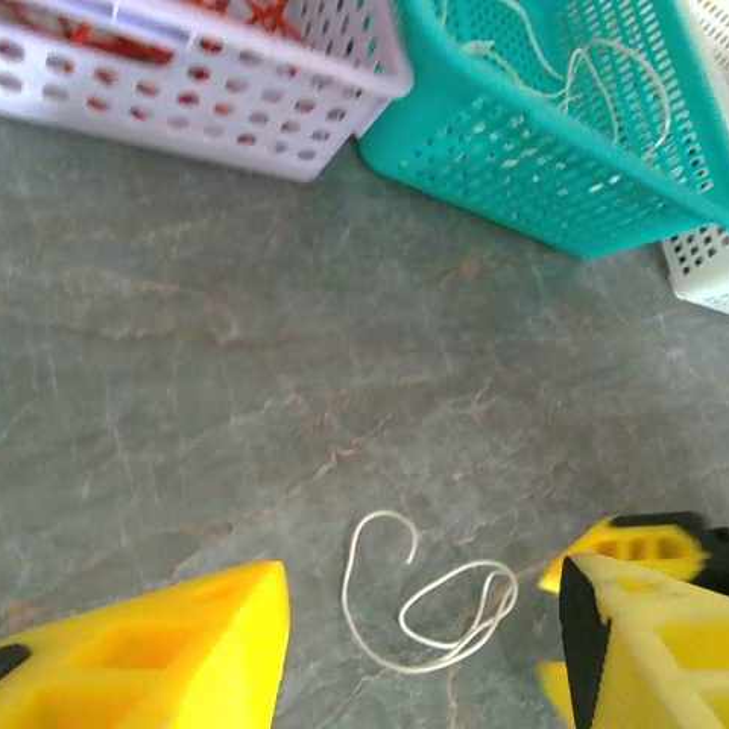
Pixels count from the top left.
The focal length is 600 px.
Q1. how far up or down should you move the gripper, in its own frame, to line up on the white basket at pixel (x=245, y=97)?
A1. For the arm to point straight at the white basket at pixel (x=245, y=97), its up/down shift in the gripper's frame is 65 mm up.

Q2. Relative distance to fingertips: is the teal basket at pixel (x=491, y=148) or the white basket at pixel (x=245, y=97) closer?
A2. Of the two candidates, the teal basket at pixel (x=491, y=148) and the white basket at pixel (x=245, y=97), the one nearest the TCP is the white basket.

